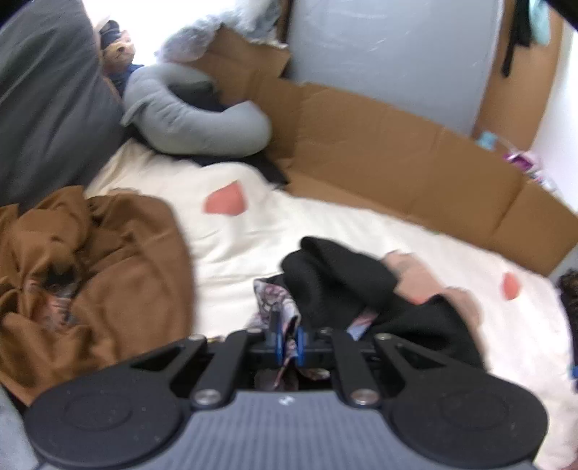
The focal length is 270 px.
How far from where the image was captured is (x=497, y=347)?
307mm

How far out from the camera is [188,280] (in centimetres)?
29.8

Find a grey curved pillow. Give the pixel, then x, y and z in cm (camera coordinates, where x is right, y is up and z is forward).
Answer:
(192, 116), at (-15.2, 22.5, 36.8)

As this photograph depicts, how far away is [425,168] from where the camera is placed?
0.48 m

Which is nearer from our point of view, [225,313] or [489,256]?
[225,313]

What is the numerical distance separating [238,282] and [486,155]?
0.52m

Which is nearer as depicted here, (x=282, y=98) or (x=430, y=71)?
(x=430, y=71)

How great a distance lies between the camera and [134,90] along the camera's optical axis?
1.091ft

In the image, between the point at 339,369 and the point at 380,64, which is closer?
the point at 339,369

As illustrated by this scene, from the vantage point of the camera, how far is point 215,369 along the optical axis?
72 millimetres

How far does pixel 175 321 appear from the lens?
261 mm

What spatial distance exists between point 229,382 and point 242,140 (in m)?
0.45

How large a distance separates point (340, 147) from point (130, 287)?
483mm

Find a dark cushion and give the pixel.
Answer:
[51, 94]

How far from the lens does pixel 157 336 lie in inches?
9.65

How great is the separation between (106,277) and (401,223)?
49.8cm

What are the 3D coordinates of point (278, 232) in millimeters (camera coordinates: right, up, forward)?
(-13, 37, 407)

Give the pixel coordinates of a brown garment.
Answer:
(94, 275)

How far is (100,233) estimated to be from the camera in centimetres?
30.0

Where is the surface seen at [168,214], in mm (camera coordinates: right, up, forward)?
(-157, 56, 329)
